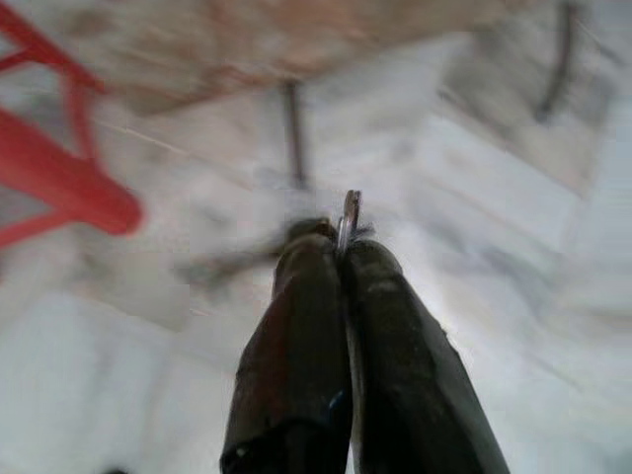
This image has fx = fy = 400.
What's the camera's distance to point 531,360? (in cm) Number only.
64.4
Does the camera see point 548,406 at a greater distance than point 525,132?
no
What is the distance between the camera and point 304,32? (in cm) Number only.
41.4
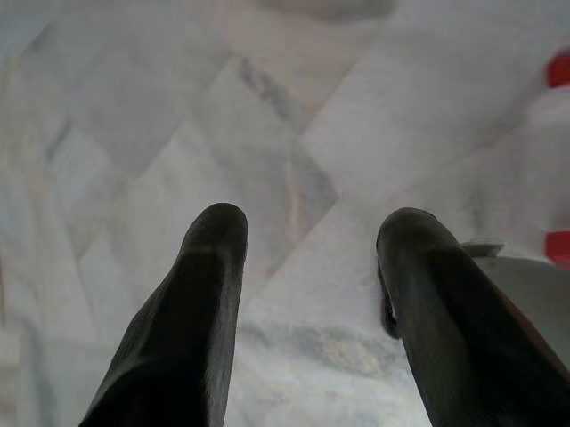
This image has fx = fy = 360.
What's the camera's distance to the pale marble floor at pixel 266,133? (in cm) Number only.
66.9
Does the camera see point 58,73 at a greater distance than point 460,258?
yes
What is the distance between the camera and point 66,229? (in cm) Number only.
81.0
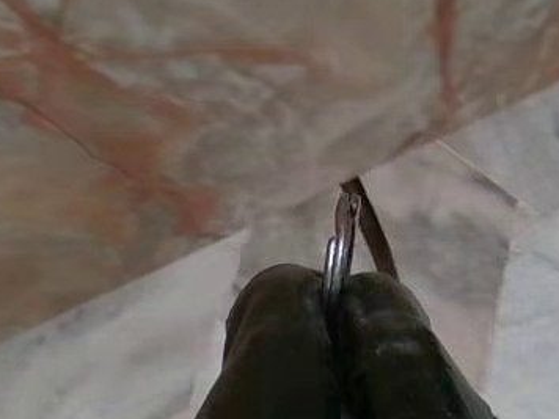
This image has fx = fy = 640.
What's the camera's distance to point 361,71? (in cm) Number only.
43.2
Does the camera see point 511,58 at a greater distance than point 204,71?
yes
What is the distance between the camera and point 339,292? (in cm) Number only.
8.7
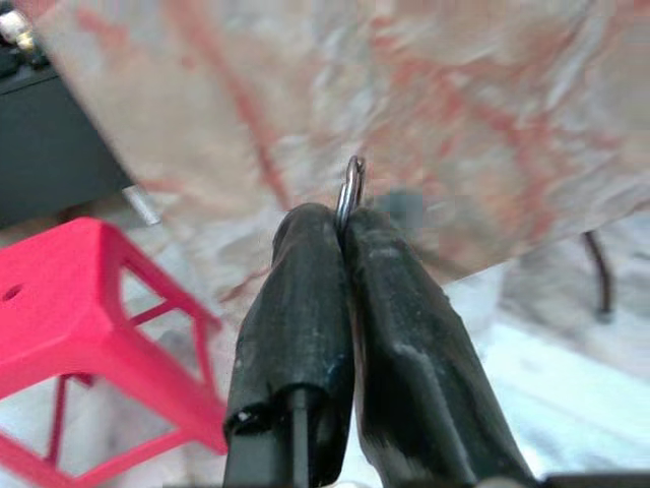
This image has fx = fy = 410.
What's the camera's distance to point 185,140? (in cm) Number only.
42.2
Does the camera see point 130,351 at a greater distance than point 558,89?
yes
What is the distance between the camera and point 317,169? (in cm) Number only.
47.6
